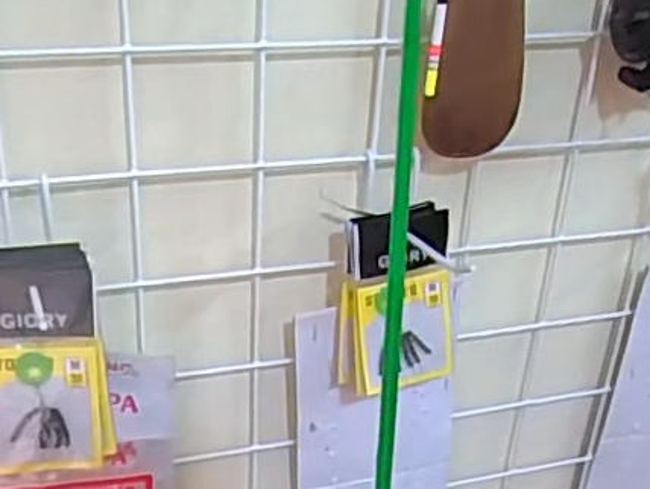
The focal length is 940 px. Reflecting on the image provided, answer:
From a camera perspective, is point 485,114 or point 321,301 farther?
point 321,301

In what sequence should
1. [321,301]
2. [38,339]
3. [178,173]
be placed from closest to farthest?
[38,339], [178,173], [321,301]

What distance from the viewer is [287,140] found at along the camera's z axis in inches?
18.13

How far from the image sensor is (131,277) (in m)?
0.464

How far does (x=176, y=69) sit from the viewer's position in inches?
16.80

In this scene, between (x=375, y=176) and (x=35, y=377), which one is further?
(x=375, y=176)

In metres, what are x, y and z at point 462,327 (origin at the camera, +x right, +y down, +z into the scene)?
(0.081, 0.049, 0.548)

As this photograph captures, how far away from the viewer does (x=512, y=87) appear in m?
0.459

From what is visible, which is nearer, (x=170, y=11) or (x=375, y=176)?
(x=170, y=11)

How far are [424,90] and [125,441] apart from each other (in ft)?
0.778

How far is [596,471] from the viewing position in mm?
635

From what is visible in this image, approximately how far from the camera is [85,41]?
16.05 inches

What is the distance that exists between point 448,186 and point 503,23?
0.097m

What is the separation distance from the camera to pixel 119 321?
0.484m

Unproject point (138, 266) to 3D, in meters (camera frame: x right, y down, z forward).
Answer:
(-0.091, 0.011, 0.463)

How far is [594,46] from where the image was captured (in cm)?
47.8

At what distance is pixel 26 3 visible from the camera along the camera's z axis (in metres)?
0.397

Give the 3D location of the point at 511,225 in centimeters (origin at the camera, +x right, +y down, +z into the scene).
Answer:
(10.5, -1.1, 52.7)

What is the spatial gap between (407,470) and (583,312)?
0.147 metres

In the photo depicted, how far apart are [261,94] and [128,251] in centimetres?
10.0

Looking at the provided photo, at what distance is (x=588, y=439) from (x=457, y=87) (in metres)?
0.297

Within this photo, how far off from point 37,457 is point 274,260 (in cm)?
15.0

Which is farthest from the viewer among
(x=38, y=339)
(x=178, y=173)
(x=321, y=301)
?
(x=321, y=301)
